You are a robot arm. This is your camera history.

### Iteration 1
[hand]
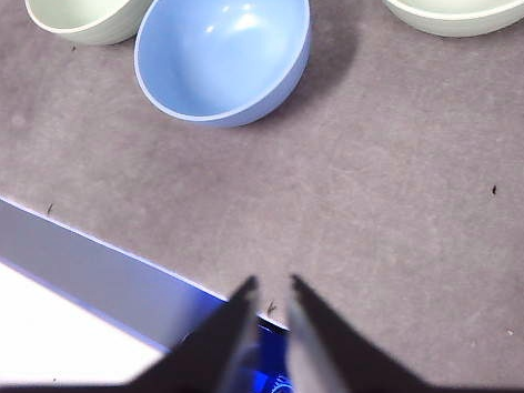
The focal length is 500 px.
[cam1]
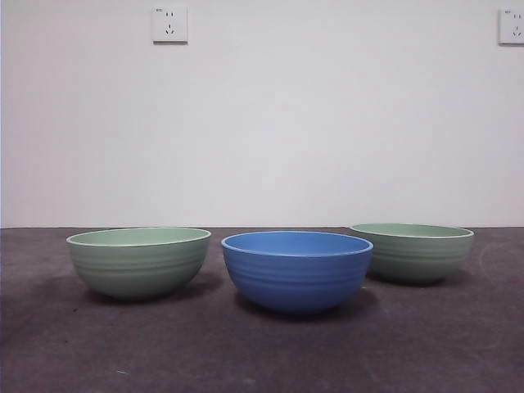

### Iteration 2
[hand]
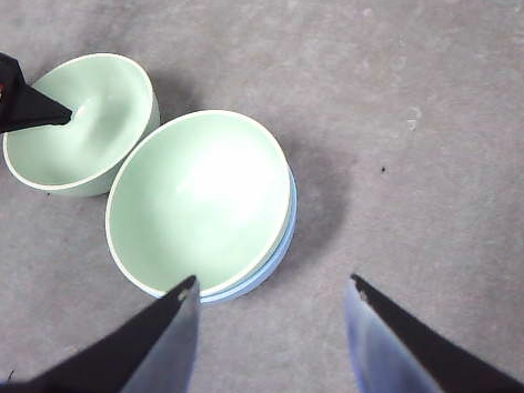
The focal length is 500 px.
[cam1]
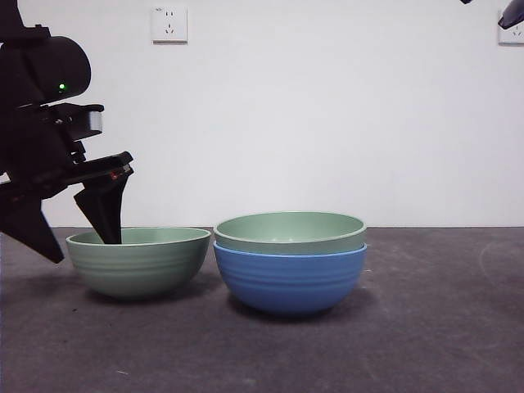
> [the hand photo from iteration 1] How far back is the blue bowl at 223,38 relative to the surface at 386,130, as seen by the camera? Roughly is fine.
0.07 meters.
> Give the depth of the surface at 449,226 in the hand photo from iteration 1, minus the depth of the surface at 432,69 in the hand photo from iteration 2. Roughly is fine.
-0.10 meters.

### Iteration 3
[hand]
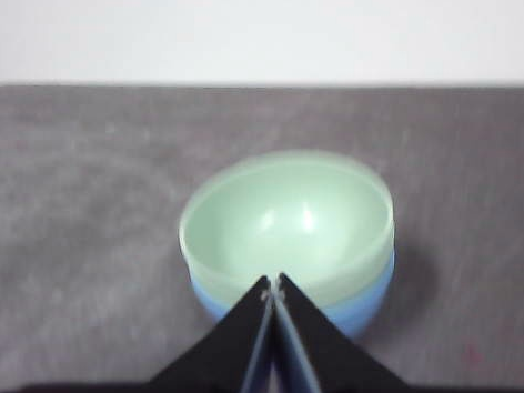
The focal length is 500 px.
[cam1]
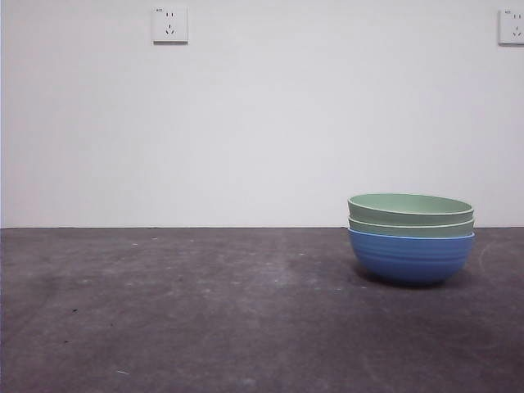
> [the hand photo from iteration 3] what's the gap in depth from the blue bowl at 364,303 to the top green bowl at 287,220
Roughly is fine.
0.10 meters.
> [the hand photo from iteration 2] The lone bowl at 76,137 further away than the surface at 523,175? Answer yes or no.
Yes.
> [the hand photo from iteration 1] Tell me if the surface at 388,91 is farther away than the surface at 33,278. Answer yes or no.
No.
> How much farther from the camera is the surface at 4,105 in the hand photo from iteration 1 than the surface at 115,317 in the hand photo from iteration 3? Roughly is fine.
0.11 meters.
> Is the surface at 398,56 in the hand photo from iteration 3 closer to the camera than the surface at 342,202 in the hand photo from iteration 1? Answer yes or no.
No.
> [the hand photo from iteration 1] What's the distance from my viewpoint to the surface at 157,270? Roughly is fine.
0.39 meters.
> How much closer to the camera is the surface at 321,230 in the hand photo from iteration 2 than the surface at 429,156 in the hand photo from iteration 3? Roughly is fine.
0.16 meters.
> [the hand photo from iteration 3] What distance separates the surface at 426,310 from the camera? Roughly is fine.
0.35 meters.
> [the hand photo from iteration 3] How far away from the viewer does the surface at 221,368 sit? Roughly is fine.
0.08 meters.
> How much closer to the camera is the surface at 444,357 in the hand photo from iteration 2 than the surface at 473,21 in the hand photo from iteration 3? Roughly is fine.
0.58 meters.
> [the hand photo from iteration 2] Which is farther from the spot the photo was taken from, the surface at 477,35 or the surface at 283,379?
The surface at 477,35.
